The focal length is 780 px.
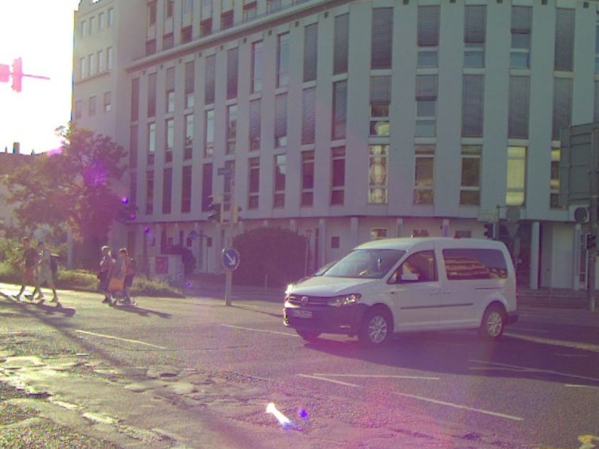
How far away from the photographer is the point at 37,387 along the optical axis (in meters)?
7.84

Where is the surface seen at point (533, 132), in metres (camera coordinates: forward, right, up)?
(44.91, 12.24, 4.71)

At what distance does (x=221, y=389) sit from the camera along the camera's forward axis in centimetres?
802

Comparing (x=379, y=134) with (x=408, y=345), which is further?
(x=379, y=134)

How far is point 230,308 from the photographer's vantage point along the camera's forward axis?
19130mm

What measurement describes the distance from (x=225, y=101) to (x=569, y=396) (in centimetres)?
4644

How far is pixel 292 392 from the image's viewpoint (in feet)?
26.0

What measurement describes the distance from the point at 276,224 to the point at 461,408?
1498 inches

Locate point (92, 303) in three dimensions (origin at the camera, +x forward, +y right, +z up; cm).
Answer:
(1892, -514, -189)

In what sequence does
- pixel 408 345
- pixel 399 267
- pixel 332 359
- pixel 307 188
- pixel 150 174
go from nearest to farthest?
pixel 332 359 → pixel 408 345 → pixel 399 267 → pixel 307 188 → pixel 150 174

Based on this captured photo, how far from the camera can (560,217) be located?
4690cm

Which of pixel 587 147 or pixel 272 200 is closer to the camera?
pixel 587 147

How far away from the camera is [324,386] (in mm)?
8433

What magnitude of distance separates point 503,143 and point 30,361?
128 ft

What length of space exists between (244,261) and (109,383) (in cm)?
3712

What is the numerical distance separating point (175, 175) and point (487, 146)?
22260 millimetres

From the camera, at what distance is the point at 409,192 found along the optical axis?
44.4 metres

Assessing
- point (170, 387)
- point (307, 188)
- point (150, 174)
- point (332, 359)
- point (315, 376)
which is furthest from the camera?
point (150, 174)

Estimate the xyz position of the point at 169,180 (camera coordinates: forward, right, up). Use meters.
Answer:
(56.78, -9.56, 3.13)

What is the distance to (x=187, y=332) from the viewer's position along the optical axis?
42.5ft

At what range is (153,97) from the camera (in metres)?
58.7

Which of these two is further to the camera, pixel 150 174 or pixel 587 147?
pixel 150 174

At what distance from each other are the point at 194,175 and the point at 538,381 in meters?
46.6
